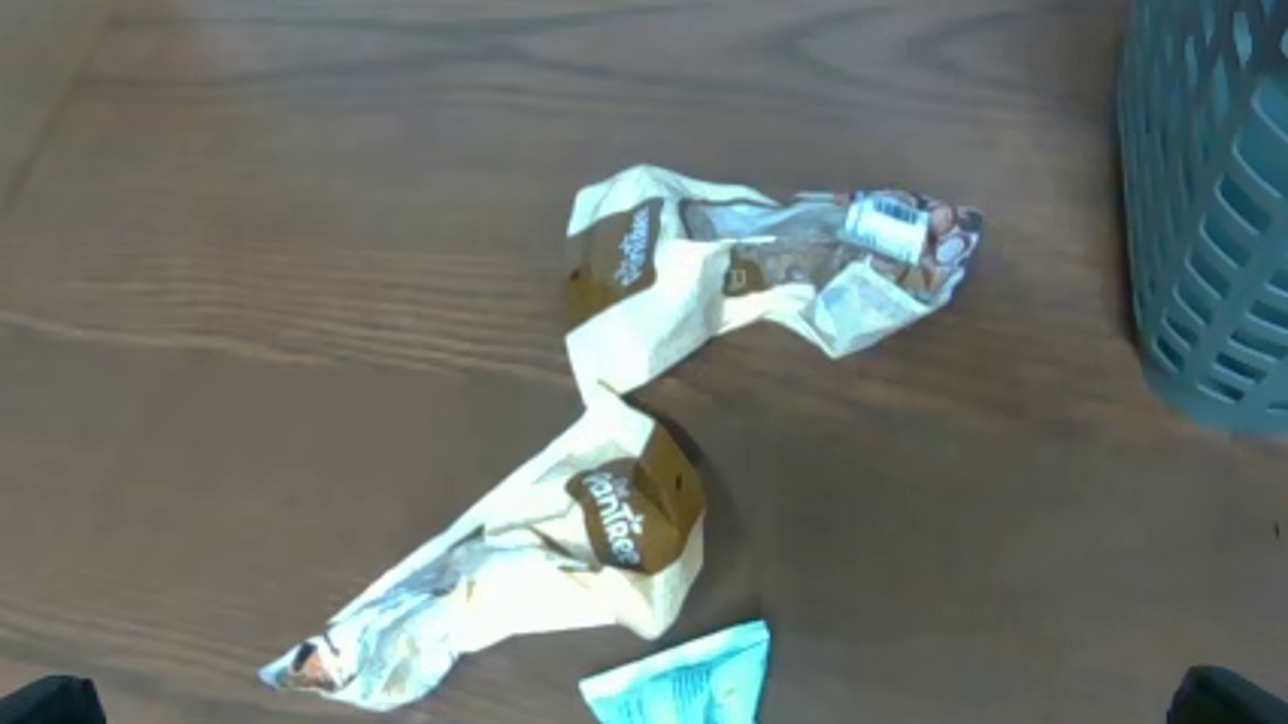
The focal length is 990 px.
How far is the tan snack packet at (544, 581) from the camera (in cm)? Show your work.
True span ≈ 17.7 cm
Opposite edges: (394, 707), (689, 461)
Span in pixels = √((689 - 394)² + (707 - 461)²) = 384 px
Distance from the camera = focal length × true span / span in pixels = 990 × 17.7 / 384 = 45.6 cm
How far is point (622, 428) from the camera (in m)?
0.49
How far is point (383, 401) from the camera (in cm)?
55.1
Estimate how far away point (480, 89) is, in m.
0.65
